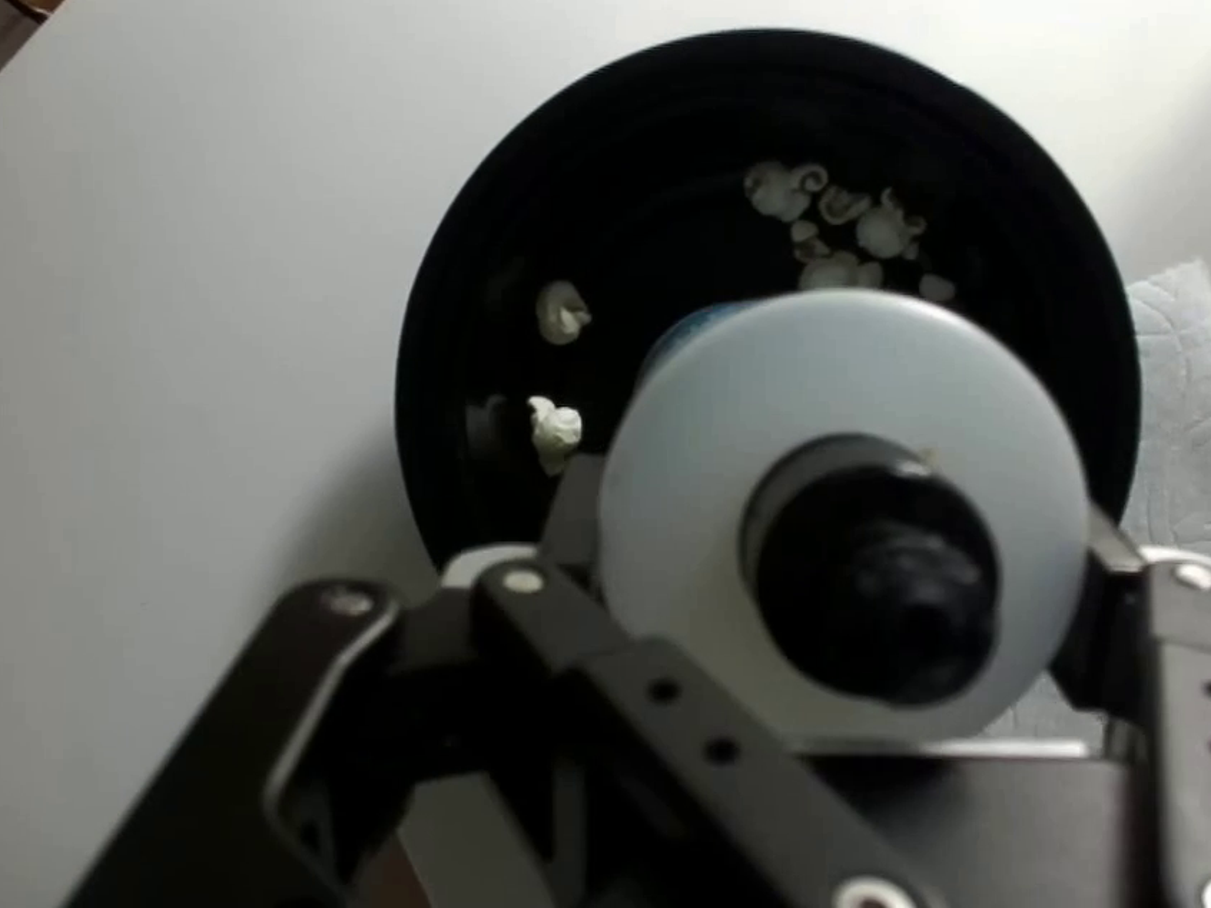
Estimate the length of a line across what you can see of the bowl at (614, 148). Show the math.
Real size ≈ 17.1 cm
Opposite edges: (407, 308), (1111, 259)
Size in the image = √((1111 − 407)² + (308 − 259)²) = 706 px
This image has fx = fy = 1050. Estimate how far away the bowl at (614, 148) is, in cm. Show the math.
Depth = focal length × real size ÷ size in the image = 1050 × 17.1 ÷ 706 = 25.4 cm
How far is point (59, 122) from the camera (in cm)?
33.0
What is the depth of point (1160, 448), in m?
0.300
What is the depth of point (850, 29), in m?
0.301
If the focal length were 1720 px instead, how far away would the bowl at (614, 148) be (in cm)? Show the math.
Depth = focal length × real size ÷ size in the image = 1720 × 17.1 ÷ 706 = 41.7 cm
